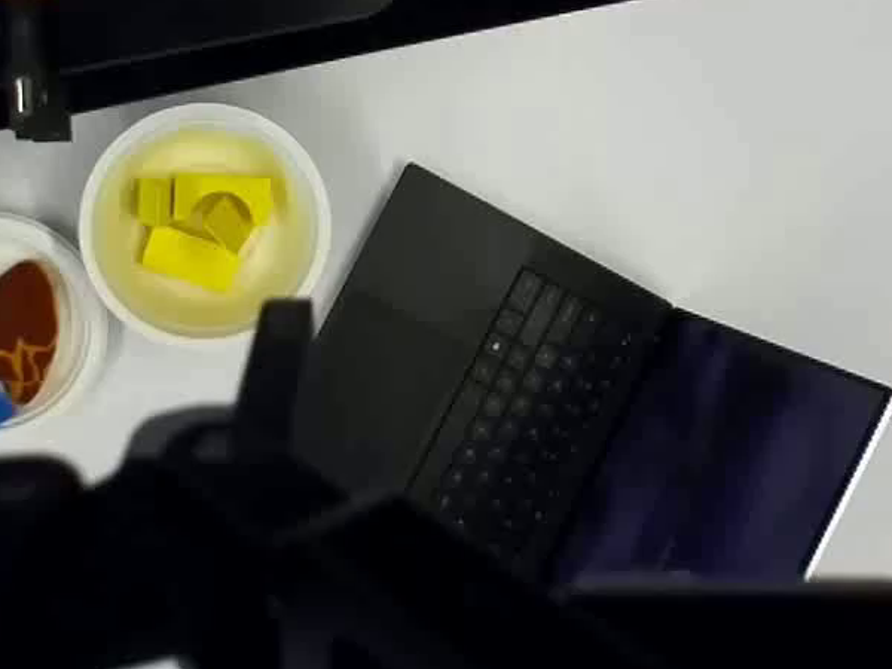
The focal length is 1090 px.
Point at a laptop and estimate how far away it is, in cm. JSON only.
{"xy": [620, 439], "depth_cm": 81.0}
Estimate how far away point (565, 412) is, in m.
0.811
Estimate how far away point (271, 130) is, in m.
0.703
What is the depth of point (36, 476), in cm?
10.8
